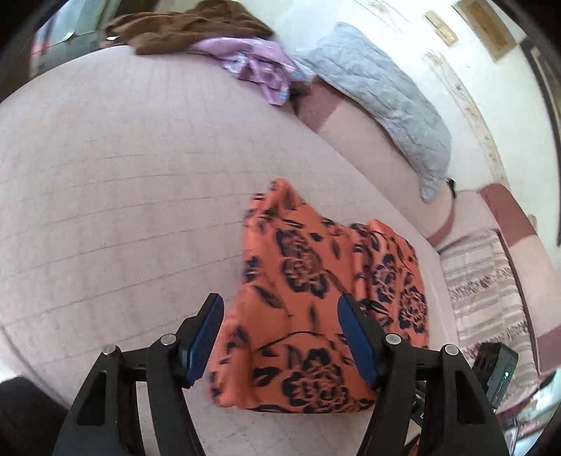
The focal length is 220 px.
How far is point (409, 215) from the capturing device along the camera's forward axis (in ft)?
2.32

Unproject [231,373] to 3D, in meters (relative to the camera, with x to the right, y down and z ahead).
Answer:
(-0.033, 0.090, 0.122)

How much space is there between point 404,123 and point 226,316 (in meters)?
0.65

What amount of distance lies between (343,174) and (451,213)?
1.991 ft

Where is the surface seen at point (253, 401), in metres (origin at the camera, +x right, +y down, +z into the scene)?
(-0.019, 0.113, 0.119)

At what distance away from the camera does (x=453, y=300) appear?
634mm

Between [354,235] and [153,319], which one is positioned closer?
[153,319]

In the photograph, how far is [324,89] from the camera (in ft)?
1.67

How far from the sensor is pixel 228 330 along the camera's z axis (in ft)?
0.48

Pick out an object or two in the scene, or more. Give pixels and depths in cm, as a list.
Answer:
- grey quilted pillow (379, 87): 44.9 cm
- crumpled lilac garment (259, 66): 39.9 cm
- pale pink quilted bed cover (122, 193): 15.4 cm

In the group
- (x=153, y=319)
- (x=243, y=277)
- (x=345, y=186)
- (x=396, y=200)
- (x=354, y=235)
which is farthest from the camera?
(x=396, y=200)

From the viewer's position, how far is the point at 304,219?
0.892 ft

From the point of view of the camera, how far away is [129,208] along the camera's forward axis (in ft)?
0.50

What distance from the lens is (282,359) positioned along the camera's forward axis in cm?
15.4

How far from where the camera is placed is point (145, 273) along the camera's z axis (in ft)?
0.46

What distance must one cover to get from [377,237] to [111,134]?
1.241 feet

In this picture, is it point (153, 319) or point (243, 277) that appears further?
point (243, 277)

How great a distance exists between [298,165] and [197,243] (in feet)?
0.85
